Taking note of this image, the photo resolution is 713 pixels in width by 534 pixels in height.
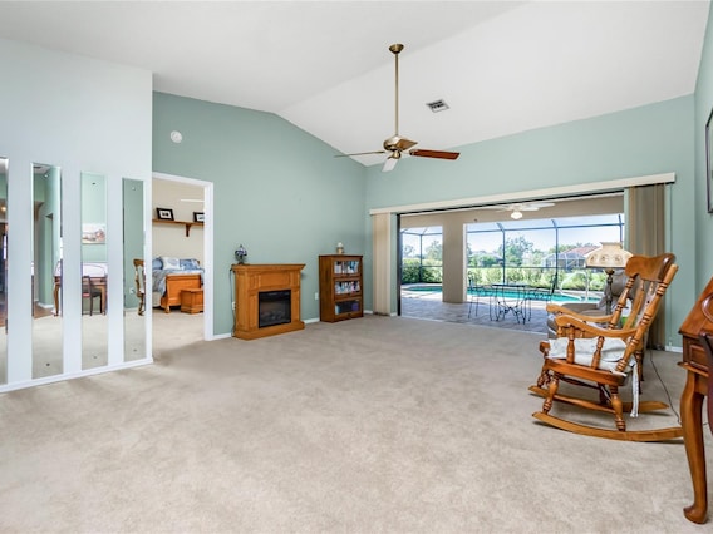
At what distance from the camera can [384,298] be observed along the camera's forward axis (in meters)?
7.07

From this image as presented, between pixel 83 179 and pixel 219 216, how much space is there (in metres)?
1.73

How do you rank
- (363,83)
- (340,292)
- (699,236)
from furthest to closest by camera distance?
(340,292) → (363,83) → (699,236)

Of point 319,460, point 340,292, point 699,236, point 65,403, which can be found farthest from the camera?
point 340,292

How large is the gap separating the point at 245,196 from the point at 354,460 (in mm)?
4297

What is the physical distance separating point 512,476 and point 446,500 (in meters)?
0.41

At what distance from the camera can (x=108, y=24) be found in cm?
301

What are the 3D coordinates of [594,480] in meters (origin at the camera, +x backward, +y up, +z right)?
(-1.76, -1.05, 1.17)

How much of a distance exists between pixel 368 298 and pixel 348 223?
157 cm

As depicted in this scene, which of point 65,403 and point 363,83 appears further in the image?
point 363,83

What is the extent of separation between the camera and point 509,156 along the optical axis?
5.42 metres

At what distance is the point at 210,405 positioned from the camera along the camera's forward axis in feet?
8.91

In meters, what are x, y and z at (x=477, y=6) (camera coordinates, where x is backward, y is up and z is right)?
(-3.24, 2.34, 1.09)

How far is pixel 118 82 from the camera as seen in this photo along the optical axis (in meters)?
3.62

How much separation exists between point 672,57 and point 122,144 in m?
5.59

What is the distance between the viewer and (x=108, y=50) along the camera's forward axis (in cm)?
337

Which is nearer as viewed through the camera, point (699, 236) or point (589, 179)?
point (699, 236)

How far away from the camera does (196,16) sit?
120 inches

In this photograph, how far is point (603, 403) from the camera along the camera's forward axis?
8.55ft

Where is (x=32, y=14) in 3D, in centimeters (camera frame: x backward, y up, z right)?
(-281, 193, -248)

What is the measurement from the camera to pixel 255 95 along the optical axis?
4.84 metres

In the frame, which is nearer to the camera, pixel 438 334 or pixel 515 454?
pixel 515 454

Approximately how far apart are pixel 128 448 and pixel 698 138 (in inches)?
227
